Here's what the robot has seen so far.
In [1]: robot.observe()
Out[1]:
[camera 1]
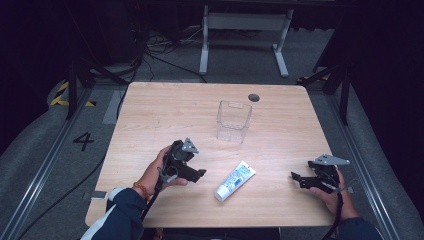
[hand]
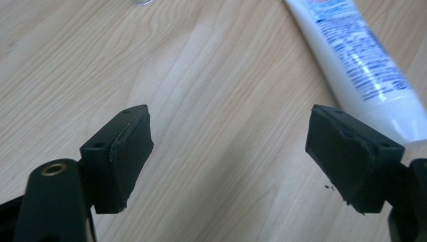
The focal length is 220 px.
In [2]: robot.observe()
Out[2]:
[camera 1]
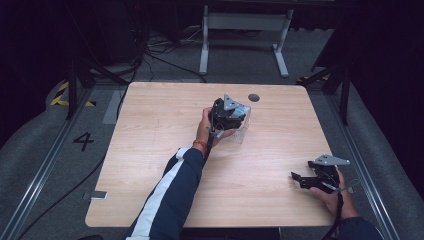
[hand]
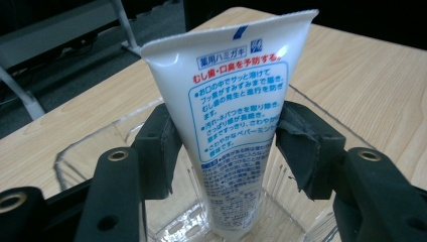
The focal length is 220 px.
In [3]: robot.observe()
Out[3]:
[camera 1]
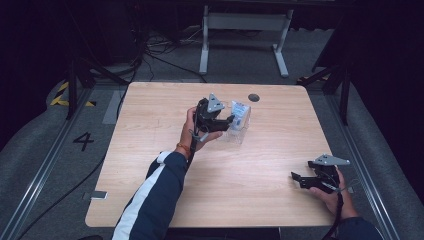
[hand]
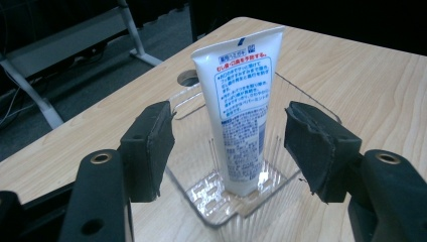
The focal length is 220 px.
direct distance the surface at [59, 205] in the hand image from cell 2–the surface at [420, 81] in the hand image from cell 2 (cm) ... 37.4
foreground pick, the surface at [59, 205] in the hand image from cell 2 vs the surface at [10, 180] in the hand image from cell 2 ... surface at [59, 205] in the hand image from cell 2
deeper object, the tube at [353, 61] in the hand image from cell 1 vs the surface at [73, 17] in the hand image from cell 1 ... surface at [73, 17] in the hand image from cell 1
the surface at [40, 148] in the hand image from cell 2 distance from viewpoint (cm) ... 24.7
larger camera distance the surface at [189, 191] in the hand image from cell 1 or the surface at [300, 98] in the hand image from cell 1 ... surface at [300, 98] in the hand image from cell 1
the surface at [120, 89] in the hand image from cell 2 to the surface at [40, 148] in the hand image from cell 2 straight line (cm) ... 11.8
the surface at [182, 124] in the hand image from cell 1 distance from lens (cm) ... 15.8
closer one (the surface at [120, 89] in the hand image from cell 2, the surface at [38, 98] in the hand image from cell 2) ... surface at [120, 89] in the hand image from cell 2
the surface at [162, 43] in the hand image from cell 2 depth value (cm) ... 6.1
